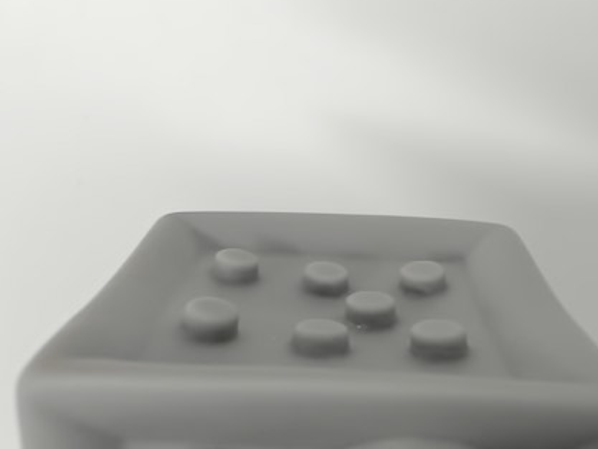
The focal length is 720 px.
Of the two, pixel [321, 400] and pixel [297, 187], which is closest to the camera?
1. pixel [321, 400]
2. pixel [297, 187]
1.
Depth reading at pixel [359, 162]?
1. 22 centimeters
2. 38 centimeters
1.
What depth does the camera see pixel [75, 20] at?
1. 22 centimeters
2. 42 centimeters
1.
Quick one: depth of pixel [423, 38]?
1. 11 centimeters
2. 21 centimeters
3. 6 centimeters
2.
